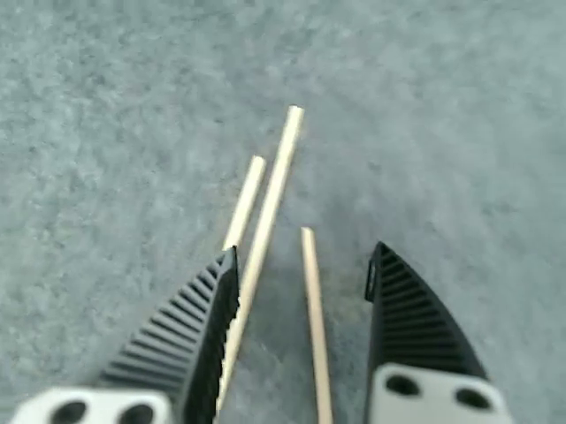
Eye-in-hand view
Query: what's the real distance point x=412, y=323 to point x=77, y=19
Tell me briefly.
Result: Point x=77, y=19 lies at a distance from point x=412, y=323 of about 0.175 m.
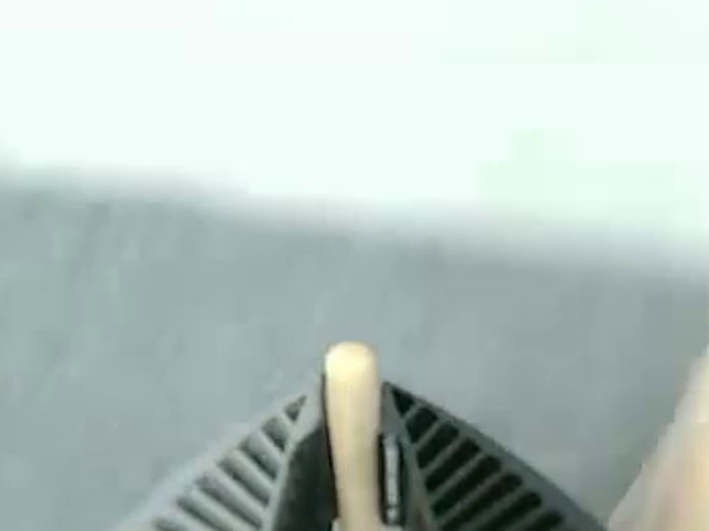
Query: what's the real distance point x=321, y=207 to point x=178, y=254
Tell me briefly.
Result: Point x=178, y=254 lies at a distance from point x=321, y=207 of about 0.078 m.
